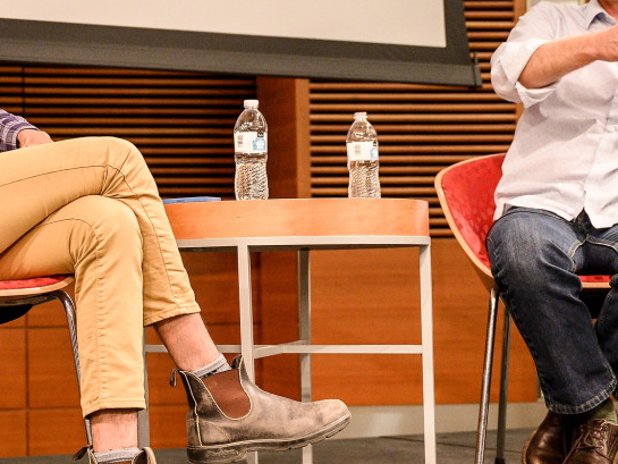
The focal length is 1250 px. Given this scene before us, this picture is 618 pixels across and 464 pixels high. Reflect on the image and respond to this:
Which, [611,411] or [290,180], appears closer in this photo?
[611,411]

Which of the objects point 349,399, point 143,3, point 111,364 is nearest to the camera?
point 111,364

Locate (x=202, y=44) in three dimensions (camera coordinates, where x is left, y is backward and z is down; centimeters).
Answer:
(31, -359, -54)

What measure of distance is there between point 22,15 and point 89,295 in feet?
4.73

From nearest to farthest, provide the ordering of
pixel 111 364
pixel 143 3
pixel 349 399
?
pixel 111 364, pixel 143 3, pixel 349 399

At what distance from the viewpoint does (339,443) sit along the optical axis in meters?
4.05

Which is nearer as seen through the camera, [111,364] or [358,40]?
[111,364]

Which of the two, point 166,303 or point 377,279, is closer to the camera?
point 166,303

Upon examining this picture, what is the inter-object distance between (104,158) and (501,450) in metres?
1.56

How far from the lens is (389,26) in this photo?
3.84 m

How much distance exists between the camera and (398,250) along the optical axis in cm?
424

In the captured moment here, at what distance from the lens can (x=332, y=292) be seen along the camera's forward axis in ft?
13.8

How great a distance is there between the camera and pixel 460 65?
3910 millimetres

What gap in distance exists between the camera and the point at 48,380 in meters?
4.02

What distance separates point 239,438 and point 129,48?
1587 mm

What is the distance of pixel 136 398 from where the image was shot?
7.09 feet

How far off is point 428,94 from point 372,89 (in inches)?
7.8

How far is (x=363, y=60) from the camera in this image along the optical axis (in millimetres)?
3780

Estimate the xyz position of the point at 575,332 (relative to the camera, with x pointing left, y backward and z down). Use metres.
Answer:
(-0.59, -2.79, 0.22)

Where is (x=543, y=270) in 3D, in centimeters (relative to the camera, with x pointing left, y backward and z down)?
(-52, -277, 8)

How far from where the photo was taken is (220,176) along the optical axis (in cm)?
442

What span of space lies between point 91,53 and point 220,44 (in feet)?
1.28

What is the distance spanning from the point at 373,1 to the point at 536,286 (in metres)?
1.38
